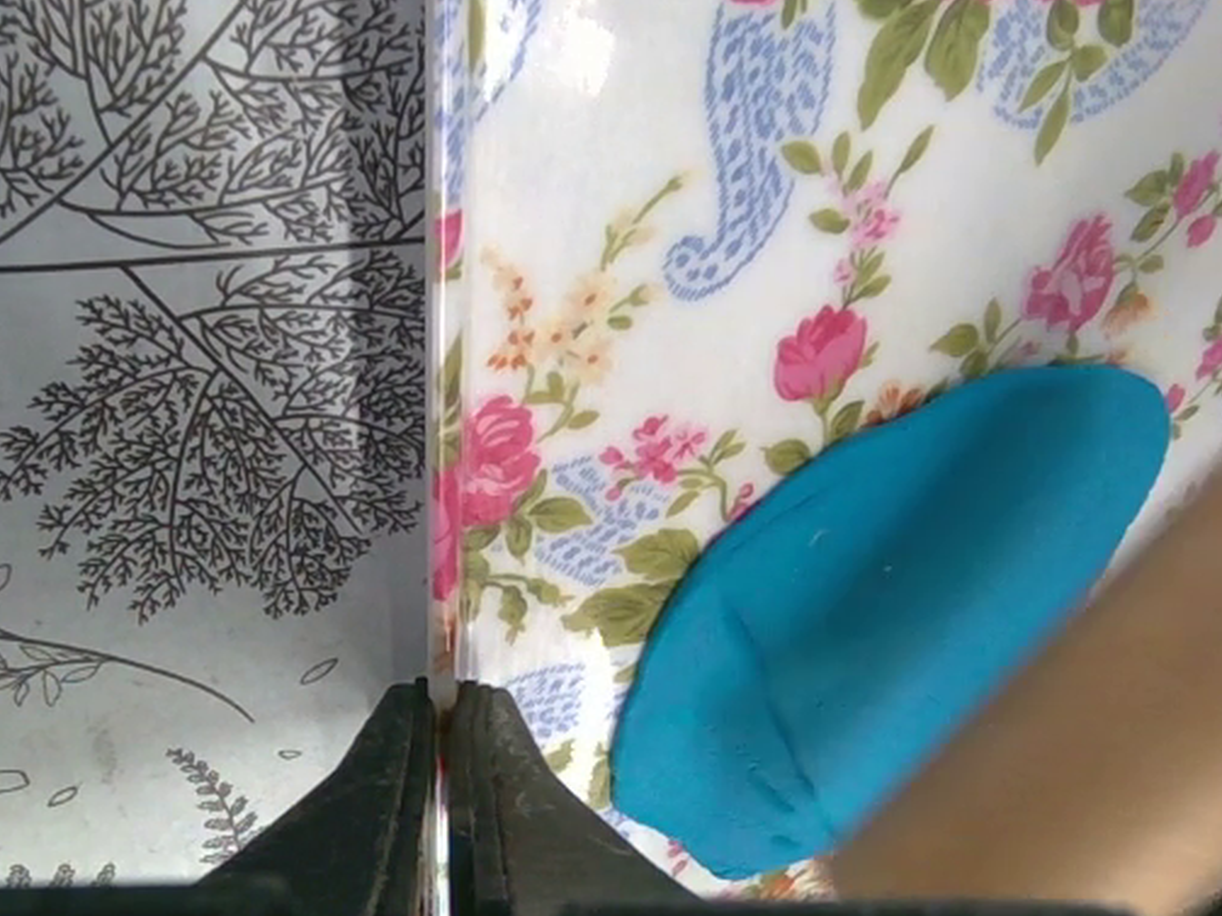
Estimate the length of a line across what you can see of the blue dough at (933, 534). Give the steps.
Actual size ≈ 11.0 cm
Edge pixels: (649, 824), (1098, 367)
Apparent size = √((1098 - 649)² + (824 - 367)²) = 641 px
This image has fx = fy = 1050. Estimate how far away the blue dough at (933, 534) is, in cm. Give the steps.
Depth = focal length · actual size / apparent size = 1050 · 11.0 / 641 = 18.0 cm
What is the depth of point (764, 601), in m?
0.17
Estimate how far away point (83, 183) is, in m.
0.10
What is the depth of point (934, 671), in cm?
19.3
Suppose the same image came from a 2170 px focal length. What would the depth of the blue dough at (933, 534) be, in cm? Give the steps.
Depth = focal length · actual size / apparent size = 2170 · 11.0 / 641 = 37.2 cm
